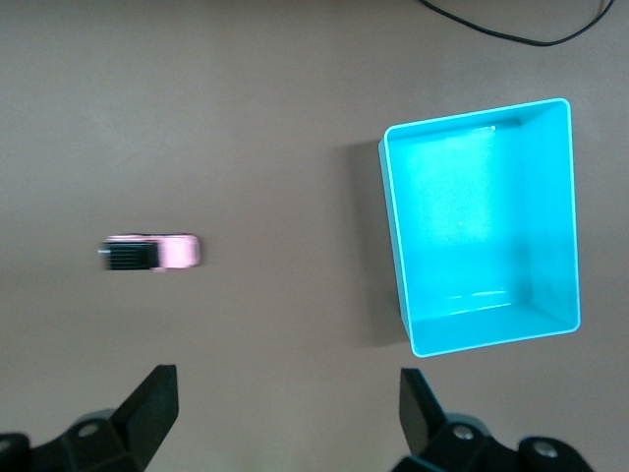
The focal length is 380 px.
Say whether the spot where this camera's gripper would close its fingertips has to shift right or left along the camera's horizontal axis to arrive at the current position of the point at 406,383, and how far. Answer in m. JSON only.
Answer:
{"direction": "right", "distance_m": 0.043}

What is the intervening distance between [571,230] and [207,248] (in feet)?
1.712

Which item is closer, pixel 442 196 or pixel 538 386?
pixel 442 196

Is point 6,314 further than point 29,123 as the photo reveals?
Yes

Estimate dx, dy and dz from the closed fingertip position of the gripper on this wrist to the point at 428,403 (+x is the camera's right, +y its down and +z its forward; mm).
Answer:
(46, -8, -45)

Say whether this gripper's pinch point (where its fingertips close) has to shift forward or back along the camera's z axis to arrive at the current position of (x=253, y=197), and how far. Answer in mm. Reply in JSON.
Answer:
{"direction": "forward", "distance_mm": 428}

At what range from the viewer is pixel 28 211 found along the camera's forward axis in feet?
1.937

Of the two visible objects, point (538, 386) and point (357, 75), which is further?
point (538, 386)

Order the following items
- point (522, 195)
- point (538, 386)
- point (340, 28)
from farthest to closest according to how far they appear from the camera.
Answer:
1. point (538, 386)
2. point (522, 195)
3. point (340, 28)

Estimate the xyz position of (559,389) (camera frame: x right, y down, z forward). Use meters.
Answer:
(0.421, 0.264, 0.652)

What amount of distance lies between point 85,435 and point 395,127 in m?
0.448

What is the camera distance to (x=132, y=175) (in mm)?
584

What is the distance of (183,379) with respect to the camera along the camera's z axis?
2.099 feet

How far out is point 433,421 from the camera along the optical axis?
0.371ft

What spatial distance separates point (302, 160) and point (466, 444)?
0.518 m

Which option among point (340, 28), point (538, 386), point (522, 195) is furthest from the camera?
point (538, 386)

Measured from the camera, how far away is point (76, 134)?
572 millimetres

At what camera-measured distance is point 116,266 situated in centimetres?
56.9

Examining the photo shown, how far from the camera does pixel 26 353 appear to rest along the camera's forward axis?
0.628 m

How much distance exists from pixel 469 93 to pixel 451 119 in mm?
118

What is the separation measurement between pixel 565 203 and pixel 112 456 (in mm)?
571

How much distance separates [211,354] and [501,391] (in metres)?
0.500

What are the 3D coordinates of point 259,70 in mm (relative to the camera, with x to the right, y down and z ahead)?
(-84, -248, 561)

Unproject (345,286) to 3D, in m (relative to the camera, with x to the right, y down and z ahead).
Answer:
(0.046, 0.079, 0.617)

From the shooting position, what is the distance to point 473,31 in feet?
1.826

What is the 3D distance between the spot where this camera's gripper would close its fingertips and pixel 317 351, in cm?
48.9

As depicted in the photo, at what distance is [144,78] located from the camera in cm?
56.1
